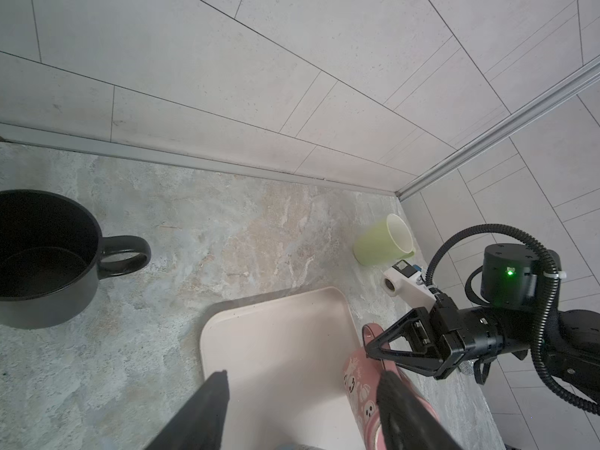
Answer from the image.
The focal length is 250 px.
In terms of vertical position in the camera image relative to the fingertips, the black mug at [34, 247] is further up.
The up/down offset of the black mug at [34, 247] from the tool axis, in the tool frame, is 2.9 centimetres down.
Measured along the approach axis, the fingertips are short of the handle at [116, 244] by 13.1 centimetres.
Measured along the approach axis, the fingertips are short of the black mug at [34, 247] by 14.8 centimetres.
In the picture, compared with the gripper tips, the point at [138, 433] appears lower.
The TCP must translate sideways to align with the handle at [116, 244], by 16.4 centimetres left.
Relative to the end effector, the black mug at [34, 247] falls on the left.
